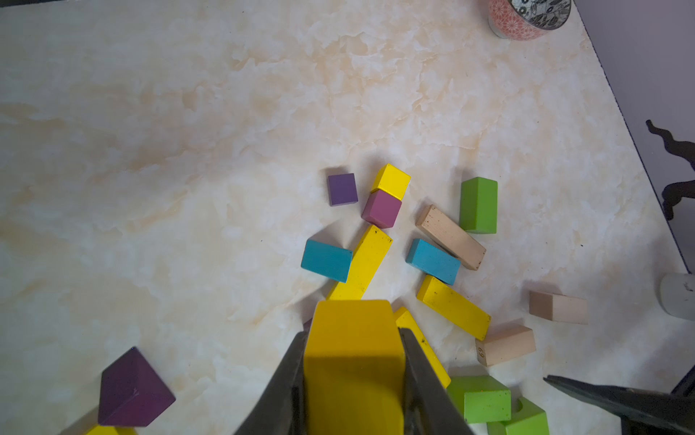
Which side edge of the image is the purple block at <136, 396> not nearer to than the yellow cube at <353, 352>, right or left?
=> Right
Sorting the purple block at <136, 396> and the yellow cube at <353, 352> by pixel x in descending order, which comes first, the yellow cube at <353, 352> or the purple block at <136, 396>?
=> The yellow cube
If a flash went off at the camera, which object would its light reach last, the yellow cube at <353, 352> or the purple cube at <382, 207>?
=> The purple cube
With two side-by-side cameras at this spot, which would have the smaller pixel offset between views: the yellow cube at <353, 352> or the purple cube at <382, 207>?
=> The purple cube
